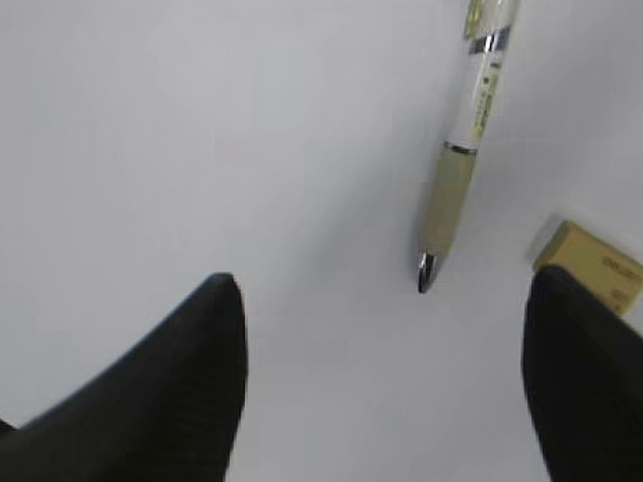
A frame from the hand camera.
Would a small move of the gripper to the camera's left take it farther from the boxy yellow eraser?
yes
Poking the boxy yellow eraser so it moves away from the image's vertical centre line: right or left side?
left
